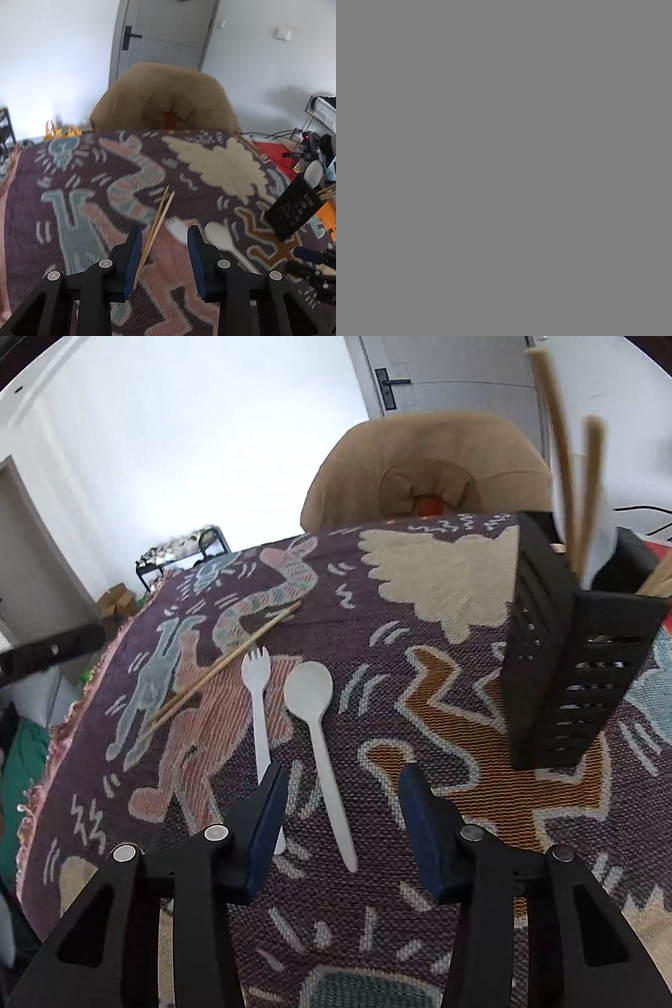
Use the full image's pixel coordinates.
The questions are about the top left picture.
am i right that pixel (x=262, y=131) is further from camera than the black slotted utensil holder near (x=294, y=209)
yes

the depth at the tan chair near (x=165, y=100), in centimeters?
64.3 centimeters

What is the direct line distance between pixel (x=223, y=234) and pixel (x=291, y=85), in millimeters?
1024 millimeters

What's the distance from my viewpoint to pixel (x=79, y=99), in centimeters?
137.8 centimeters

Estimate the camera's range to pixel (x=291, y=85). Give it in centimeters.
77.1 centimeters

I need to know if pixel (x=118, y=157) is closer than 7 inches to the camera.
no

